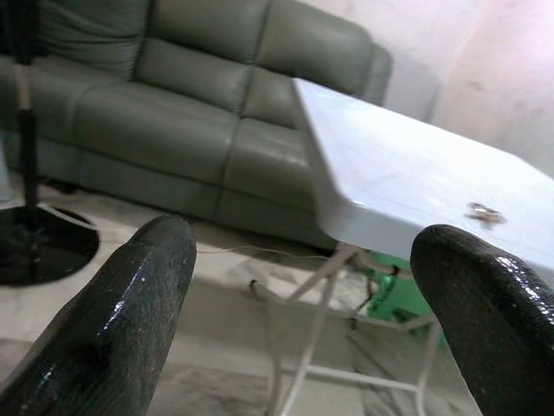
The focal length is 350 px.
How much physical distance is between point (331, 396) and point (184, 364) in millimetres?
383

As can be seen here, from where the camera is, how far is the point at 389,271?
848mm

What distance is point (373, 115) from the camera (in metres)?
0.786

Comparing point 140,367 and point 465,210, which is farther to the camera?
point 465,210

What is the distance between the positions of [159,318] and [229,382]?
88.7 cm

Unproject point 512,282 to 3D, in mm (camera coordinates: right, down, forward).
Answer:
(44, 14, 67)

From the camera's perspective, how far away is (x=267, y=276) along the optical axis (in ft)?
4.041

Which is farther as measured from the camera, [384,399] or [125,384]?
[384,399]

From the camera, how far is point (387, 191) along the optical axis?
1.291ft

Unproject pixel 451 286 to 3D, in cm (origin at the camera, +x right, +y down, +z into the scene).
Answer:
(3.9, 1.8, 8.2)

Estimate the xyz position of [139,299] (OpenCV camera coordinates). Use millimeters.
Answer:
(-26, 17, 64)

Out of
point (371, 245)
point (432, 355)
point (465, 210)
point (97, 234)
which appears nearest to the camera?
point (371, 245)

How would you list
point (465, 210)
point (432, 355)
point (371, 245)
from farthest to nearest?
point (432, 355), point (465, 210), point (371, 245)

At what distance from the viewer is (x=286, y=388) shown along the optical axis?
88.5 cm

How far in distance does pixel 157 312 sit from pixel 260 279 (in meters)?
1.157

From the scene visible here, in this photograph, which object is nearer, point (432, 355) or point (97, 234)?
point (432, 355)

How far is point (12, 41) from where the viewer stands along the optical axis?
73.5 centimetres

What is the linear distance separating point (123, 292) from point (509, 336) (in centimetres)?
7.0

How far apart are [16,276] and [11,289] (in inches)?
1.34

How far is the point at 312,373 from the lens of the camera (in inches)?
36.96

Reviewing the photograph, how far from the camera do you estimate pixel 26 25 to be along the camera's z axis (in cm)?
73.0

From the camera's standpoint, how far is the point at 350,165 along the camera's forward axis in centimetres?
42.7
